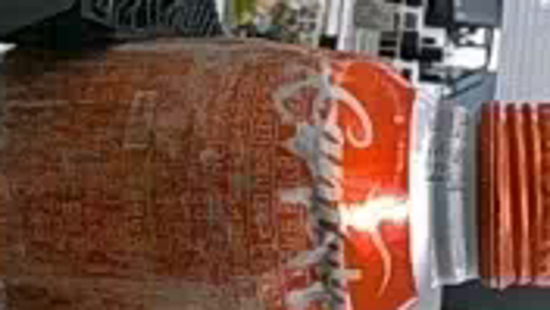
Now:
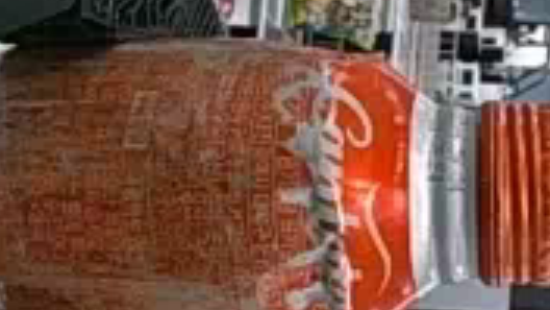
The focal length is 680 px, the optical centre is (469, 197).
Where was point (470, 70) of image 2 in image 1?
[409, 69]
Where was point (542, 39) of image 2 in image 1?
[481, 40]
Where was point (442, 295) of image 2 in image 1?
hidden
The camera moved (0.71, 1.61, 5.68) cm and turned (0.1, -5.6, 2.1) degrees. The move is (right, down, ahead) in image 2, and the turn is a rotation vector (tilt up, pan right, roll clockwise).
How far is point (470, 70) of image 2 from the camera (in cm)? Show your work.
Match in image 1: (409, 69)
Lens distortion: small
Without the rotation = (409, 69) rotated by (-0.1, 5.6, -2.1) degrees = (471, 72)
Parallax in y = 72 - 70 = 2 px, too small to triangulate
Estimated depth: about 901.9 cm
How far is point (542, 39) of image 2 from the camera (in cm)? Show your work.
Match in image 1: (481, 40)
Lens distortion: small
Without the rotation = (481, 40) rotated by (-0.1, 5.6, -2.1) degrees = (542, 39)
Parallax in x = 542 - 542 = 0 px, too small to triangulate
Estimated depth: about 896.5 cm
